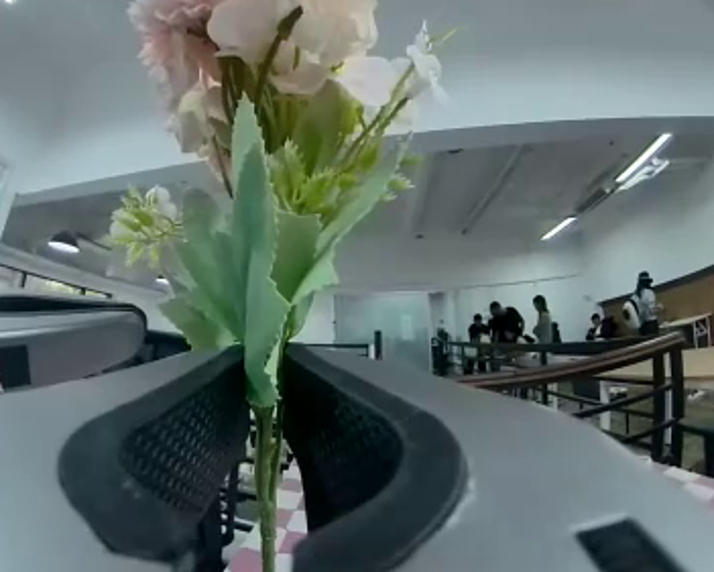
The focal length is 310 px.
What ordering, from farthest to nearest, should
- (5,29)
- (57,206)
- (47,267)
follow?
(47,267) → (57,206) → (5,29)

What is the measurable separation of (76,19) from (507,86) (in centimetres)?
335.5

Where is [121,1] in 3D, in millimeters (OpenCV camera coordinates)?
(-1730, -2147, 1228)

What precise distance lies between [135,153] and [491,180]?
4.502m

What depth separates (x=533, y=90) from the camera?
147.2 centimetres

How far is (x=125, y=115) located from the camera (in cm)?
166.9

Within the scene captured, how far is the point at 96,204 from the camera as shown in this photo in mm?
3753

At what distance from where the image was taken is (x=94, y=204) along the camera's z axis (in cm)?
373.8

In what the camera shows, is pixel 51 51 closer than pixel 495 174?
Yes

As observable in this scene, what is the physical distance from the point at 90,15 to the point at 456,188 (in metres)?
4.987

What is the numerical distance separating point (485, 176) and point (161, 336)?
456.5 centimetres

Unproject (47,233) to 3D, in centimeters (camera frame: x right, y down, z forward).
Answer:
(-540.0, -58.5, 371.0)

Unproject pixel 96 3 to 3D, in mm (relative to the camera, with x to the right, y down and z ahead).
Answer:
(-1960, -2160, 1159)

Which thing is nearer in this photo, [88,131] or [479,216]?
[88,131]

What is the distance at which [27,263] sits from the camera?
3.704m

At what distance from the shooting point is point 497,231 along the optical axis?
20.031 feet

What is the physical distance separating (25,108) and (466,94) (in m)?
3.759

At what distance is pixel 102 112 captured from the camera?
169.9 centimetres

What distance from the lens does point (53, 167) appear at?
1654mm

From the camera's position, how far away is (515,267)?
232.56 inches

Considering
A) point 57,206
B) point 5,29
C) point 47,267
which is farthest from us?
point 47,267

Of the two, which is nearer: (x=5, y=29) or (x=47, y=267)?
(x=5, y=29)

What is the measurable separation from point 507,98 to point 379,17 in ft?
3.388
